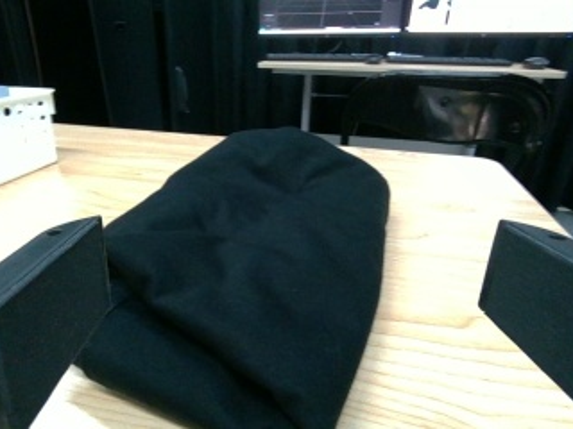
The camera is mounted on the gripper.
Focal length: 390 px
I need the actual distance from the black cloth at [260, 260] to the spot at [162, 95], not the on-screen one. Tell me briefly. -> Looks like 62.8 inches.
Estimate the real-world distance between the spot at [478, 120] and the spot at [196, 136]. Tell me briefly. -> That's roughly 25.0 inches.
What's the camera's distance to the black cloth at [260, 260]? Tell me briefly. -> About 7.7 inches from the camera.
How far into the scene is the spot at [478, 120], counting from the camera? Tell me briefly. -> Around 34.5 inches.
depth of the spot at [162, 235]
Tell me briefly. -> Roughly 7.7 inches from the viewpoint.
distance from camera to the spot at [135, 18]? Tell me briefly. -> Maybe 60.0 inches.
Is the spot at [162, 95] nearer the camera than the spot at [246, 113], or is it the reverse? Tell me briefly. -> The spot at [162, 95], I think.
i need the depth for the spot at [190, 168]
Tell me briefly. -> 12.6 inches from the camera.
